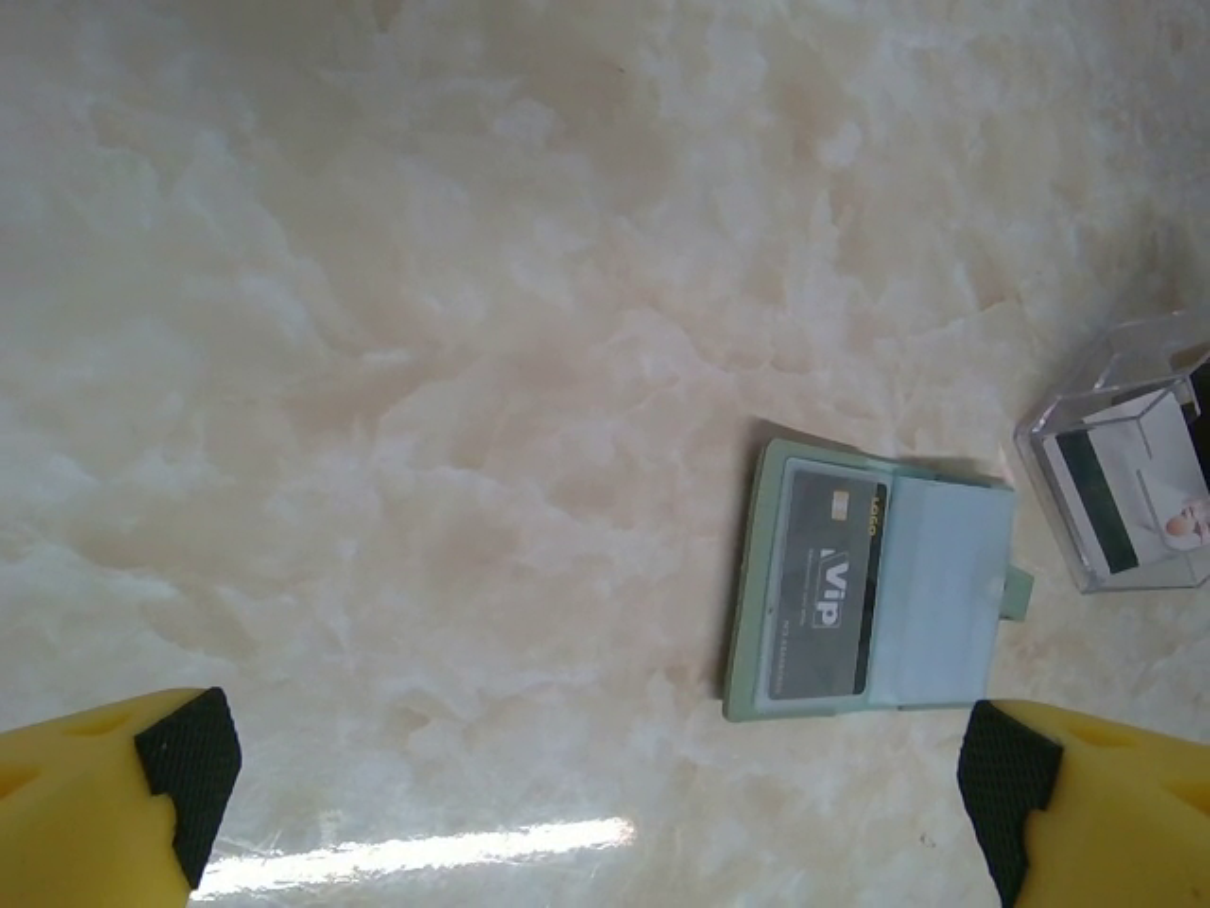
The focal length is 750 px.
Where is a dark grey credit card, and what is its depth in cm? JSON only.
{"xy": [838, 511], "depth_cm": 28.7}
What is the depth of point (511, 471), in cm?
23.3
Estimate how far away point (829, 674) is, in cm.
28.8
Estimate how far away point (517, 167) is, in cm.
22.9
